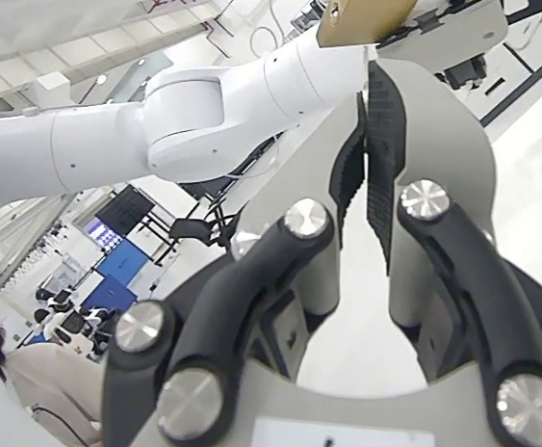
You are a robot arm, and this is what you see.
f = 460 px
Please compare point (518, 248) and point (2, 83) and say which is nearer to the camera.
Answer: Point (518, 248)
Which is closer to the camera if you compare point (503, 361) and point (39, 156)?
Answer: Point (503, 361)
Along the viewing direction, how far away is point (146, 13)? Round it.
Answer: Around 607 cm
